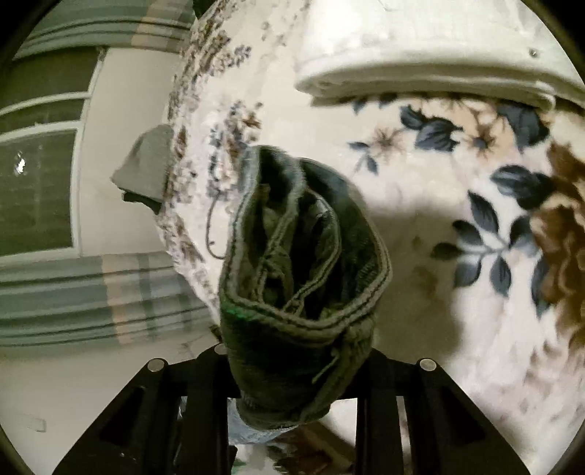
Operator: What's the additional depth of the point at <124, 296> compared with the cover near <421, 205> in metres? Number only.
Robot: 1.032
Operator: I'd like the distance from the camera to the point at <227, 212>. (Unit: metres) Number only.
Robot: 0.381
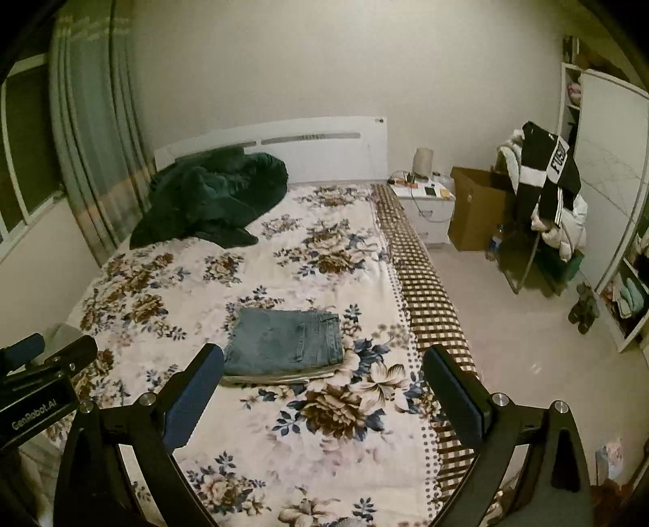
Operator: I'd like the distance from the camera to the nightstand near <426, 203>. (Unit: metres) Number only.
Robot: 1.682
